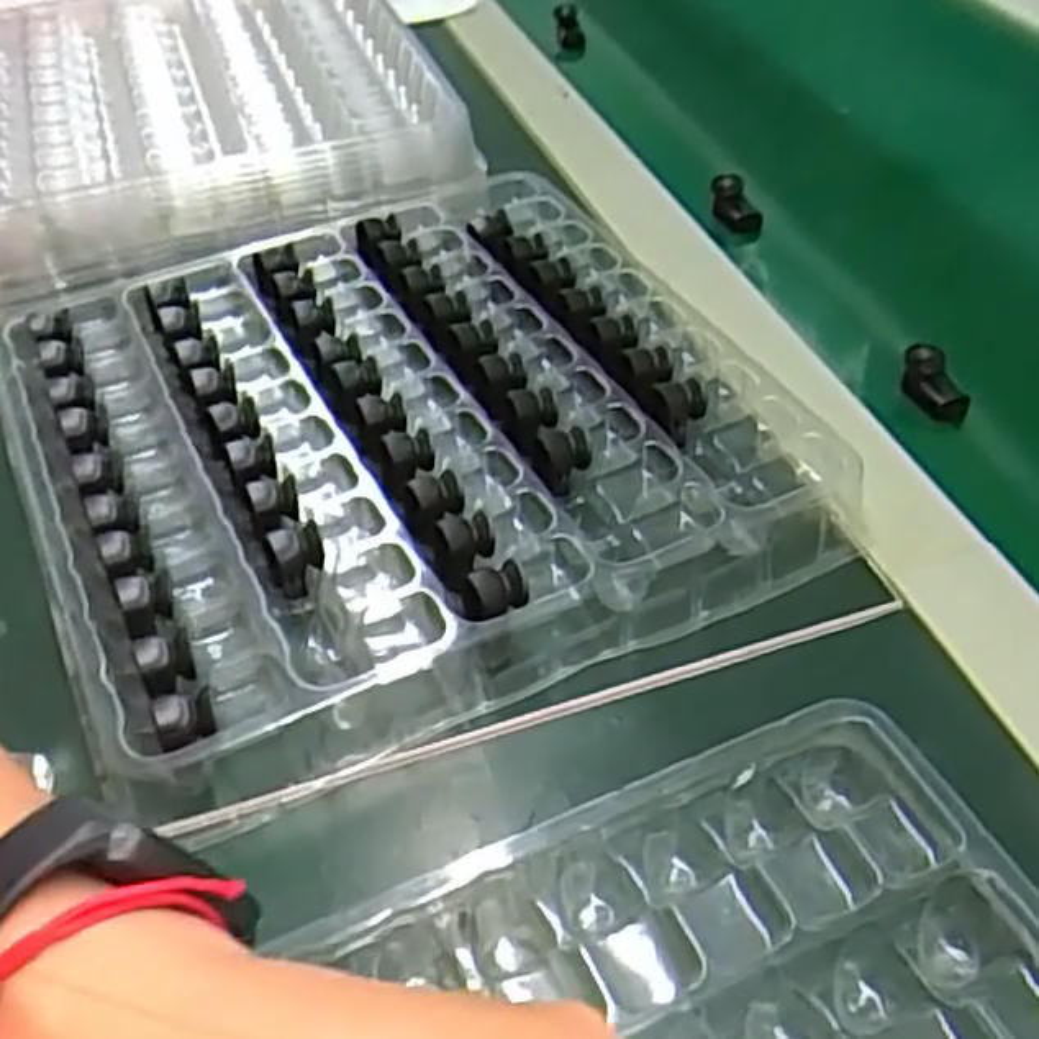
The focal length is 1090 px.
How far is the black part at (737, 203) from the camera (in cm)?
53.6
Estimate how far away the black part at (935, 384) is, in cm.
43.4
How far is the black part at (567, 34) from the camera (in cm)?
71.4
